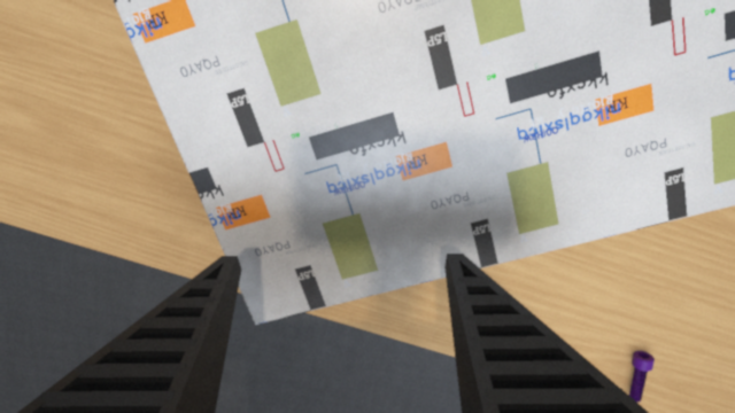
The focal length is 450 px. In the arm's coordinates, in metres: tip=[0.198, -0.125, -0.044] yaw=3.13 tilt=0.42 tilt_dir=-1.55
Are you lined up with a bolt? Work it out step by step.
Bolt: pixel (640, 373)
Going straight down, the gripper lands at: (348, 229)
Offset right in the image: about 0.140 m
Offset up in the image: about -0.093 m
Image right, in the arm's axes = (cos(yaw), sin(yaw)) = (cos(3.13), sin(3.13)) = (-1.000, 0.012)
Image up, in the arm's axes = (-sin(yaw), cos(yaw)) = (-0.012, -1.000)
Move = offset right * image right + offset up * image up = 0.140 * (-1.000, 0.012) + (-0.093) * (-0.012, -1.000) = (-0.139, 0.095) m
New position = tip + move = (0.198, -0.125) + (-0.139, 0.095) = (0.059, -0.030) m
Distance to move = sqrt((-0.139)^2 + 0.095^2) = 0.168 m
Lined up (within 0.02 m)? 0.168 >= 0.02, so no
